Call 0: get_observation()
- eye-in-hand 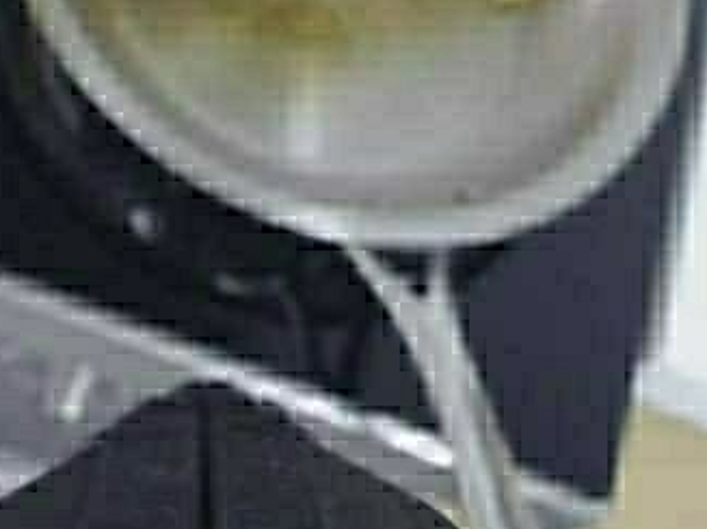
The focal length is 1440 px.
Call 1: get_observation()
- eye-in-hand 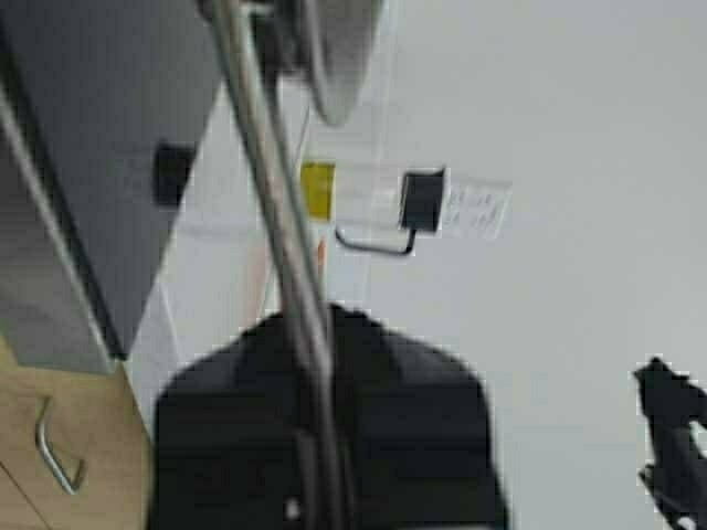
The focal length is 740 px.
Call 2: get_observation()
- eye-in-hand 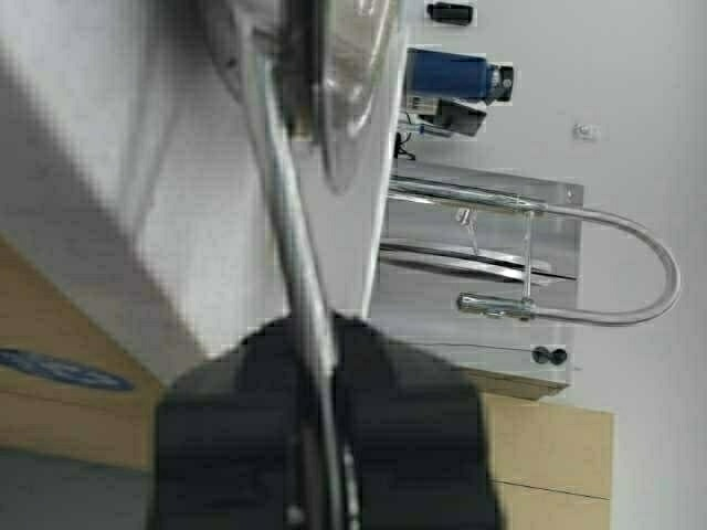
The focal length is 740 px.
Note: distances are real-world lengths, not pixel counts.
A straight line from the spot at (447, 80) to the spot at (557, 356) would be 75.0 inches long.
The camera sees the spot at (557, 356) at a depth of 121.9 inches.
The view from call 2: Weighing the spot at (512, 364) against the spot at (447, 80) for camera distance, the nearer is the spot at (447, 80).
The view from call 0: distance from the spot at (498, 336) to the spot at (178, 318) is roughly 4.2 inches
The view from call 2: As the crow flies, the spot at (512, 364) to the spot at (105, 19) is 122.5 inches.
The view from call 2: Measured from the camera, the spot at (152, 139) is 6.3 inches away.
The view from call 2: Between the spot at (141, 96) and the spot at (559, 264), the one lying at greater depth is the spot at (559, 264).
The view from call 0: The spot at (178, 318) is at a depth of 17.6 inches.
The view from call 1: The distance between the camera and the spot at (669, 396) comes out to 14.2 inches.
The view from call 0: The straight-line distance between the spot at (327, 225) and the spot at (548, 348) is 4.0 inches.
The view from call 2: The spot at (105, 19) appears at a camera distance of 4.9 inches.
